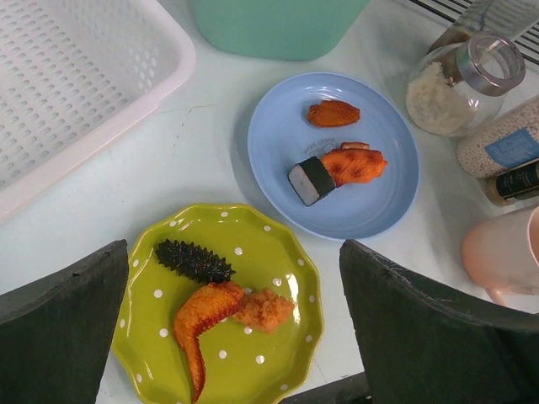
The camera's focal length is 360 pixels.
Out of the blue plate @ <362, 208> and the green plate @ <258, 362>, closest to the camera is the green plate.
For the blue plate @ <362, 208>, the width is 20 centimetres.
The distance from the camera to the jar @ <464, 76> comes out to 37 centimetres.
